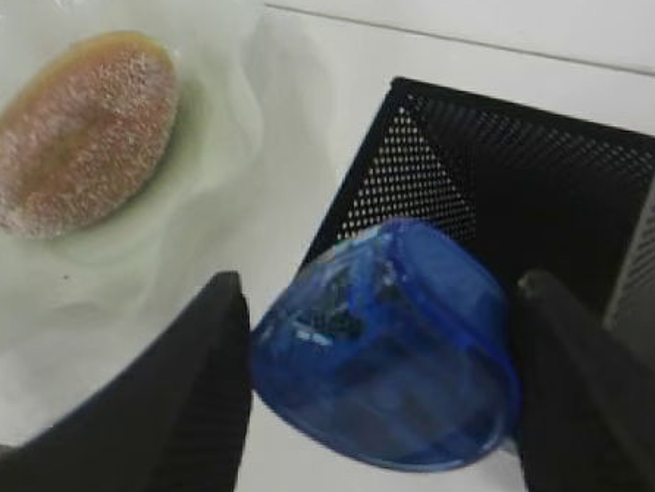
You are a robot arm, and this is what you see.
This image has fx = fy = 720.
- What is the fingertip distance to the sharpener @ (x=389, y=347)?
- 0.7 in.
